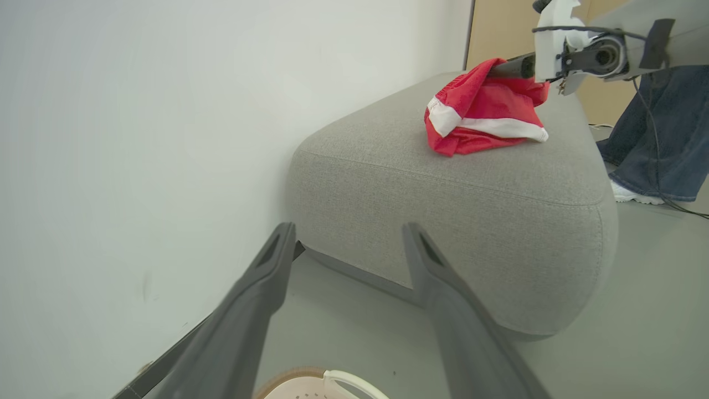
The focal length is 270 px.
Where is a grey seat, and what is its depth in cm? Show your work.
Location: (443, 211)
Edges: (311, 135), (617, 240)
Apparent size = √((617 - 311)² + (240 - 135)²) = 324 px
Physical size ≈ 50.2 cm
Depth = focal length × physical size / apparent size = 270 × 50.2 / 324 = 41.8 cm
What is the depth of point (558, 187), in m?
0.34
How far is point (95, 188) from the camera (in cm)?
32.6
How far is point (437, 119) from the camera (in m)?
0.38
